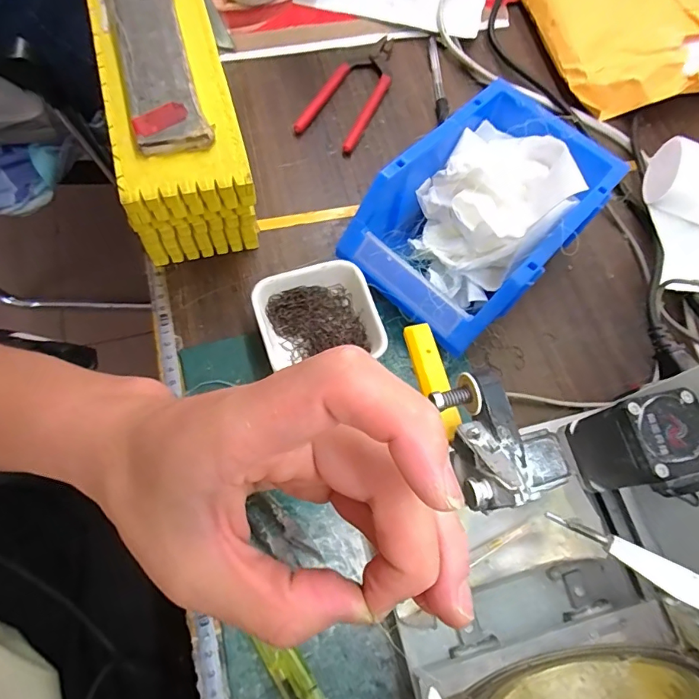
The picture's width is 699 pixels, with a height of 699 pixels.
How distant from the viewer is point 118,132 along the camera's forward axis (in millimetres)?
302

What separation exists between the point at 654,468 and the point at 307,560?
0.202m

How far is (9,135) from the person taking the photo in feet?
1.989

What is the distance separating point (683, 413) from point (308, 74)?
42.6cm

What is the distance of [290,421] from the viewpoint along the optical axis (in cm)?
12.7

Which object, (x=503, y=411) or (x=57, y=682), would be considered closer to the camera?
(x=503, y=411)

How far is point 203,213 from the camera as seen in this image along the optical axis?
12.50 inches

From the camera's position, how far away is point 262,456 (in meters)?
0.135

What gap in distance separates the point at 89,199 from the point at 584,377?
1.181 metres

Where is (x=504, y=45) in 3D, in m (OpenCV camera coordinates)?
(0.163, -0.319, 0.495)

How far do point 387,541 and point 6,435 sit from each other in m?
0.180

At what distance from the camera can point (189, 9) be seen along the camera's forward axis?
340 millimetres

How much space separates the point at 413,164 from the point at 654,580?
0.275 metres

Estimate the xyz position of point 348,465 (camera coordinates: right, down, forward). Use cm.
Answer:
(0.0, 3.6, 14.5)

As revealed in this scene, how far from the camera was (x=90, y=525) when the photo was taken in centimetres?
37.3

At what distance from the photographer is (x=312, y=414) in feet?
0.412

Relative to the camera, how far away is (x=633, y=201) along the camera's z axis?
1.388 feet

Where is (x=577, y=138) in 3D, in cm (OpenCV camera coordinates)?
(16.7, -15.4, 34.5)

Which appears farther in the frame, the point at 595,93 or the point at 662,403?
the point at 595,93

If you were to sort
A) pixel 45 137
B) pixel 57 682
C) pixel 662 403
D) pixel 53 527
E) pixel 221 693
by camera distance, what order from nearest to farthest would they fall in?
1. pixel 662 403
2. pixel 221 693
3. pixel 57 682
4. pixel 53 527
5. pixel 45 137

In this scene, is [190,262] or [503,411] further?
[190,262]

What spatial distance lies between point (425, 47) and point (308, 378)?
483 millimetres

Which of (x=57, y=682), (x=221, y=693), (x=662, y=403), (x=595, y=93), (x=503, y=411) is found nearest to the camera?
(x=503, y=411)
